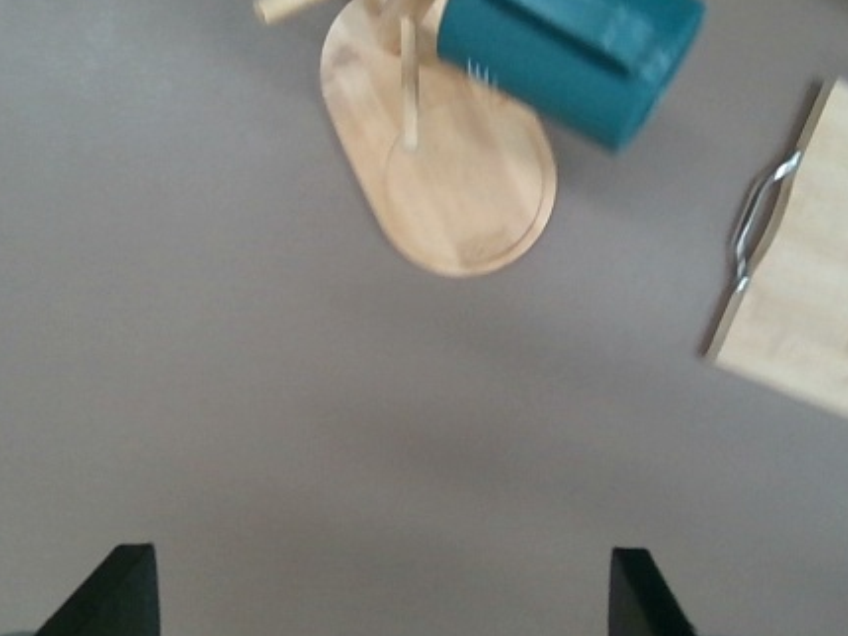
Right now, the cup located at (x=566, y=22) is 9.2in from the gripper tips.
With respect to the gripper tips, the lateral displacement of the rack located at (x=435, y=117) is 0.5in to the right.
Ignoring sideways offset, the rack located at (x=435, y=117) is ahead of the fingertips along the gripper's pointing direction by 15.9in.
